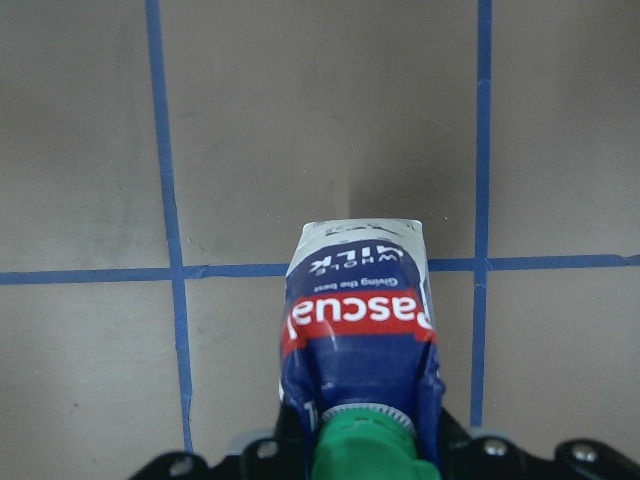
When the spot at pixel (564, 46) and the spot at pixel (295, 314) are compared by camera distance, the farther is the spot at pixel (564, 46).
Going straight from the spot at pixel (337, 129) to the spot at pixel (19, 104) covers 23.6 centimeters.
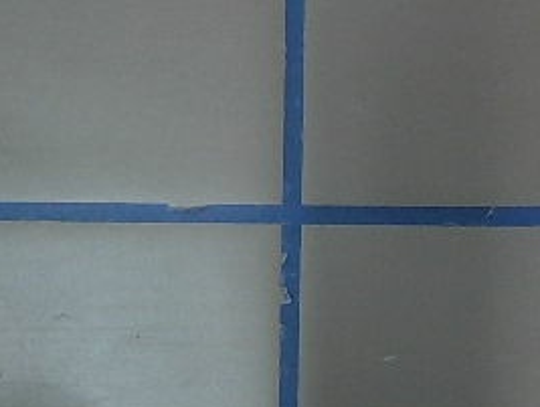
Going straight from the spot at pixel (342, 397) to the spot at pixel (237, 86) covers 17.1 centimeters.
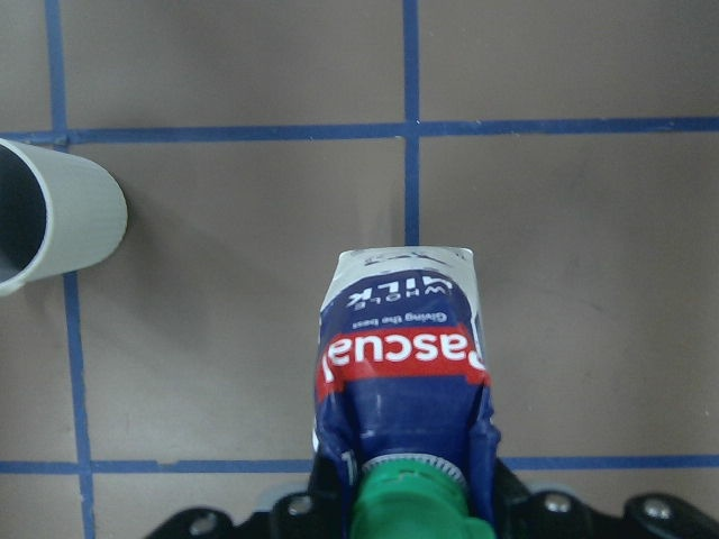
Going straight from the spot at pixel (262, 190) to the spot at pixel (200, 37) covers 10.9 centimeters.
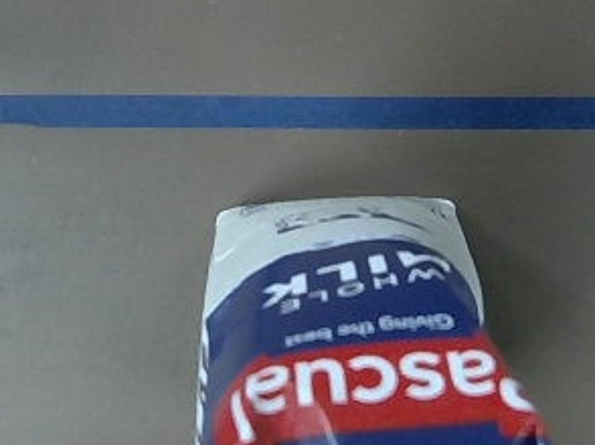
Going straight from the spot at pixel (177, 213) to the spot at pixel (423, 124) covers 8.2 centimeters.
